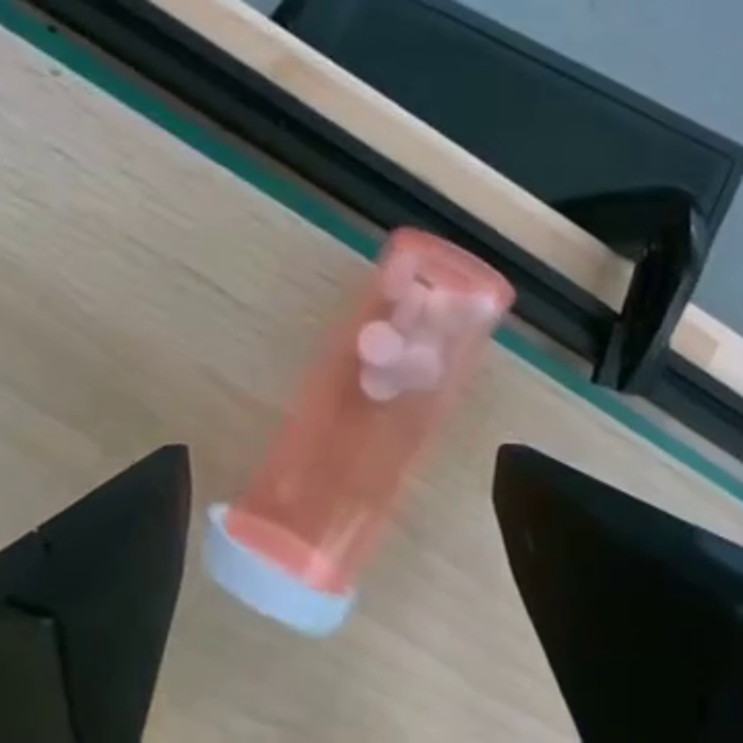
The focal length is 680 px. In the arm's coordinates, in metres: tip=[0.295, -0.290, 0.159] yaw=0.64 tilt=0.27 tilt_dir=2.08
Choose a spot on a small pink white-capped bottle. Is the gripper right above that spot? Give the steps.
Small pink white-capped bottle: pixel (296, 533)
Where the gripper would land: (357, 479)
Gap right in the picture ≈ -0.010 m
Gap up in the picture ≈ -0.007 m
Picture right, in the arm's axes = (cos(yaw), sin(yaw)) = (cos(0.64), sin(0.64)) = (0.802, 0.597)
Picture up, in the arm's axes = (-sin(yaw), cos(yaw)) = (-0.597, 0.802)
Move = gap right · picture right + gap up · picture up = -0.010 · (0.802, 0.597) + (-0.007) · (-0.597, 0.802) = (-0.004, -0.012) m
Goal = tip + move = (0.295, -0.290) + (-0.004, -0.012) = (0.291, -0.302) m
Length of the move = √((-0.004)² + (-0.012)²) = 0.013 m
Lined up (within 0.02 m)? 0.013 < 0.02, so yes
